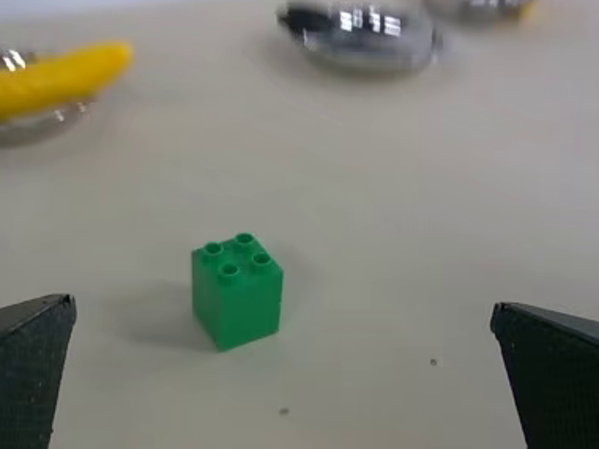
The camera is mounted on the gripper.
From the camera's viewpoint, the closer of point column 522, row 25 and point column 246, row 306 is point column 246, row 306.
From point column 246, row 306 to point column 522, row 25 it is 49.3 centimetres.
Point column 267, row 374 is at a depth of 26.2 centimetres.
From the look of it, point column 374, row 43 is 55.2 centimetres from the camera.
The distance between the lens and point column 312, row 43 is 55.8 centimetres.
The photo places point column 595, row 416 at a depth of 7.7 centimetres.
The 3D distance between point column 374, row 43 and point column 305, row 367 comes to 36.3 centimetres.
